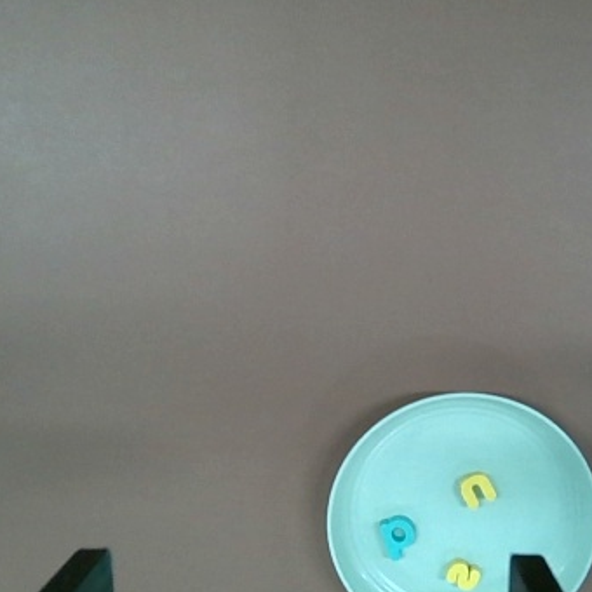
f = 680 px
Operator: Moving forward 70 cm along where it's aimed, does the hand stay short of the blue plate at 404,469?
Robot: no
Operator: Where does the blue plate at 404,469 sit laterally compared with the fingertips?
Robot: 4.6 cm to the right
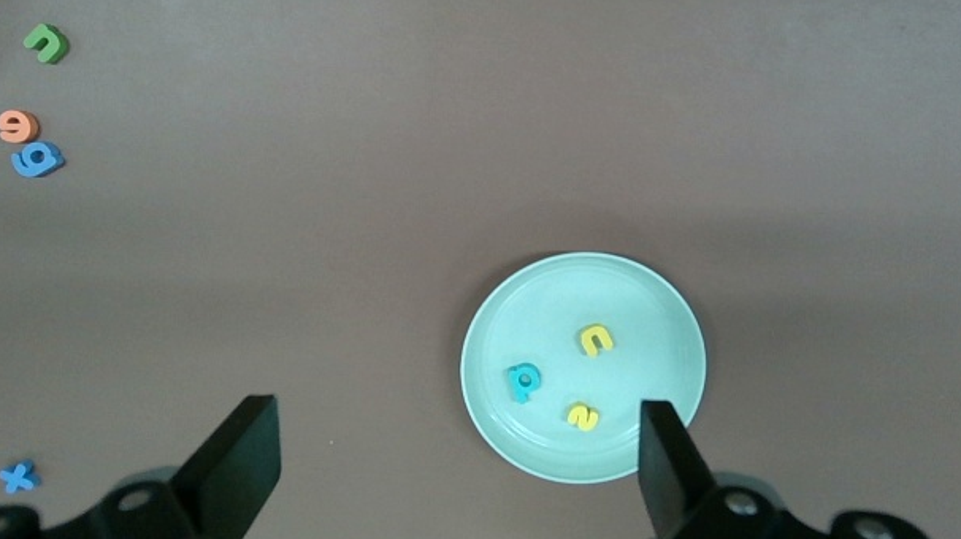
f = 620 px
Operator: Moving forward 20 cm along where it's aimed, does the hand stay short of the blue plate at 527,370?
Robot: yes
Operator: Where does the blue plate at 527,370 sit laterally compared with the fingertips?
Robot: 3.2 cm to the right
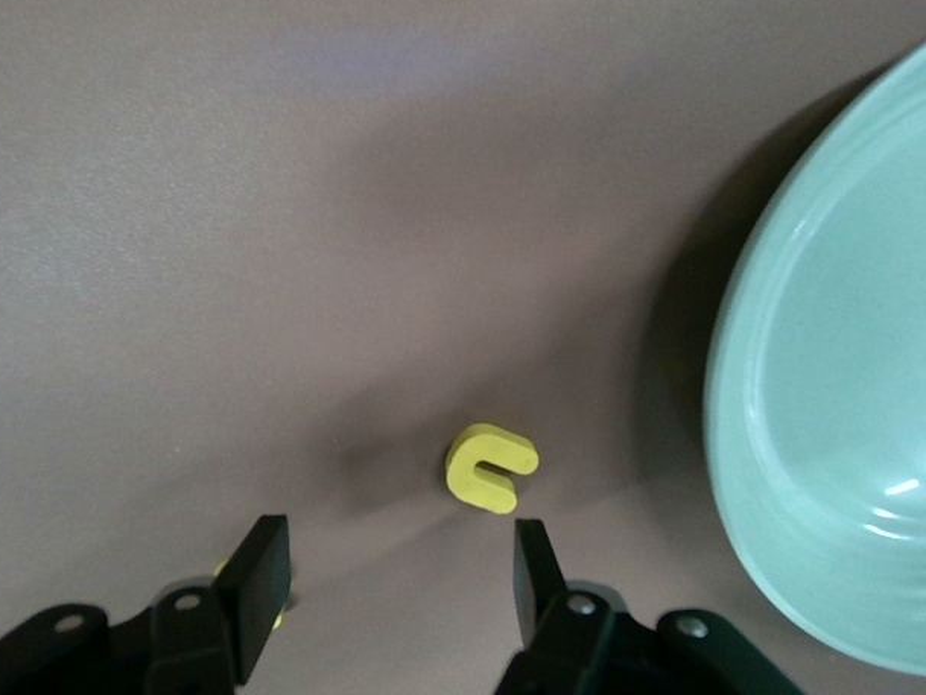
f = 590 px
Operator: Where does the blue plate at 815,390 sit laterally compared with the fingertips?
Robot: 12.0 cm to the right
